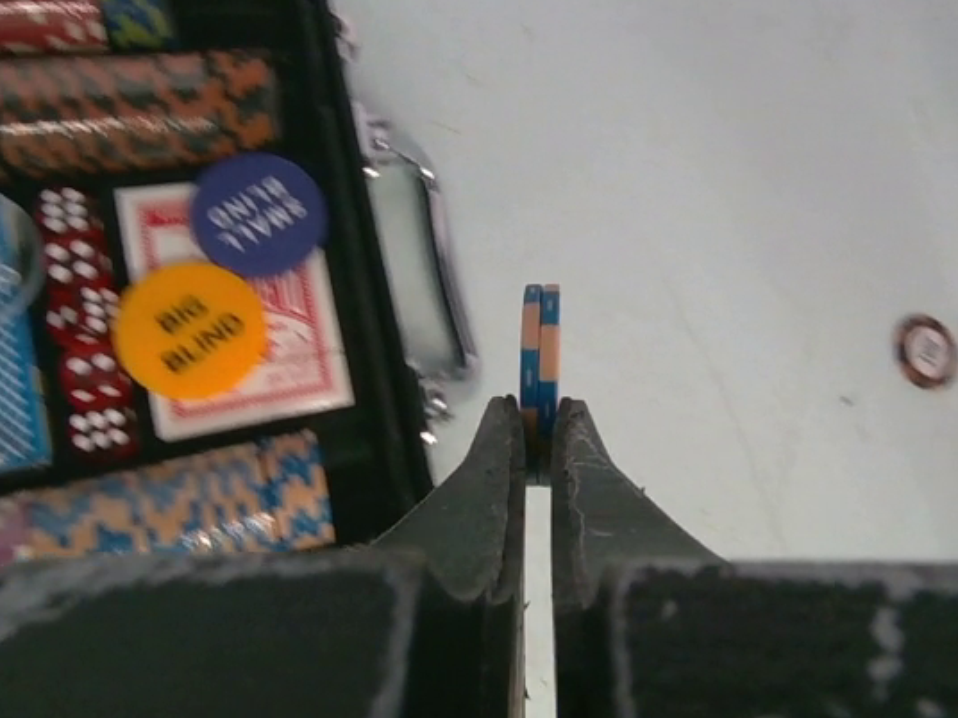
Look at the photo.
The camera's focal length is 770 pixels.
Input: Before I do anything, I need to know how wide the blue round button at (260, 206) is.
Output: About 4.6 centimetres.
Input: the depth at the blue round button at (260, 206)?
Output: About 28.1 centimetres.
